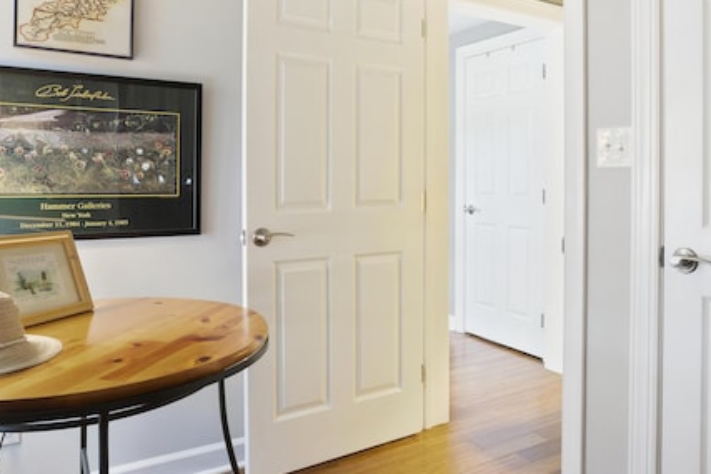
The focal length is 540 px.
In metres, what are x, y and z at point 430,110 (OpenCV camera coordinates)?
(0.35, -0.59, 2.47)

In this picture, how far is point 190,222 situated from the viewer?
219 centimetres

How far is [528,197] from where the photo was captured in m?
3.71

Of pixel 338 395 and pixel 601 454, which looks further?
pixel 338 395

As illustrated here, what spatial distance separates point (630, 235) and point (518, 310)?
2.28 m

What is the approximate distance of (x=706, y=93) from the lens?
1.42m

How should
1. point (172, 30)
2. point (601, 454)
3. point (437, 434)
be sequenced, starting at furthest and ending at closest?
point (437, 434) > point (172, 30) > point (601, 454)

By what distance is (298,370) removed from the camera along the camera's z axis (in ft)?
7.30

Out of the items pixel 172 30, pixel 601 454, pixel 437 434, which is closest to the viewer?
pixel 601 454

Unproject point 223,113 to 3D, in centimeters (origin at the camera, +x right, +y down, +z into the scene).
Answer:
(-54, -51, 223)

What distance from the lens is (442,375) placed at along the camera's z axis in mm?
2637

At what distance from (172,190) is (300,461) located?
1.19 metres

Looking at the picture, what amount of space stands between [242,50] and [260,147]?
488mm

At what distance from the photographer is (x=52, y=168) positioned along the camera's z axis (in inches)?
76.6

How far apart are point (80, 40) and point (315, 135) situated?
2.99 feet

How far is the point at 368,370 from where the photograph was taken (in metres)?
2.39

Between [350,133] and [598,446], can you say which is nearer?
[598,446]

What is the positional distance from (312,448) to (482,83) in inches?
115

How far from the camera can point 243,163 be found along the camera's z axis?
206cm

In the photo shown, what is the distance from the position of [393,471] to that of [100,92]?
1.86 m

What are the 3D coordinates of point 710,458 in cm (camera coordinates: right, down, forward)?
(96, 60, 149)

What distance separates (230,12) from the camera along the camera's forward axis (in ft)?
7.24
